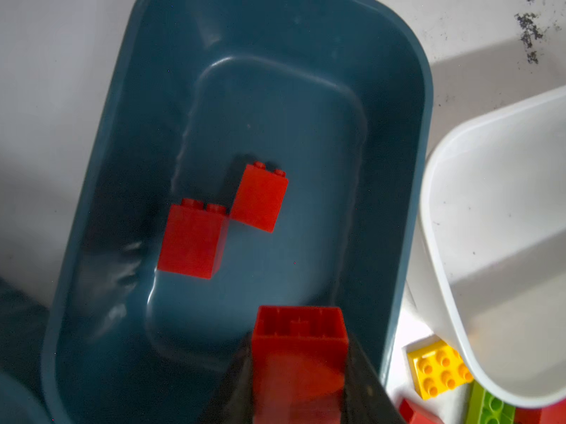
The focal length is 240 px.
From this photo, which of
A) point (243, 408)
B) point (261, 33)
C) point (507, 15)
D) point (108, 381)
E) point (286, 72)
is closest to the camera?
point (243, 408)

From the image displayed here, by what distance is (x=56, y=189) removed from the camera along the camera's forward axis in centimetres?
17.7

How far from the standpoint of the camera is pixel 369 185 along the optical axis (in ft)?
0.571

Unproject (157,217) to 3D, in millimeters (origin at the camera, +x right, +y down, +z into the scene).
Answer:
(-86, 4, 172)

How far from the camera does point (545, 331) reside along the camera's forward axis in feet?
0.558

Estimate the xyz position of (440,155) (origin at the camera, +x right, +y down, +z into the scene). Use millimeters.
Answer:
(90, -30, 129)

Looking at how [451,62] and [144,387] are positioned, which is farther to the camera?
[451,62]

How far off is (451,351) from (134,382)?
0.225 metres

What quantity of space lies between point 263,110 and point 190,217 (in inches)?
3.69

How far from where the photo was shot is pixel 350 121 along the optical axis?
189 millimetres

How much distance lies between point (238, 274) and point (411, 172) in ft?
0.440

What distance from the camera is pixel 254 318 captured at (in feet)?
0.601

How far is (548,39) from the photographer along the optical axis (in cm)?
20.9

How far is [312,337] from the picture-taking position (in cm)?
7.9

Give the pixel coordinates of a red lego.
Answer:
(299, 352)

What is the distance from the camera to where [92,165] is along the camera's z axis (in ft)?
0.381

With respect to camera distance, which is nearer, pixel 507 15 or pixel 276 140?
pixel 276 140

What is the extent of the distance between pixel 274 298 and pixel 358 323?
2.50 inches
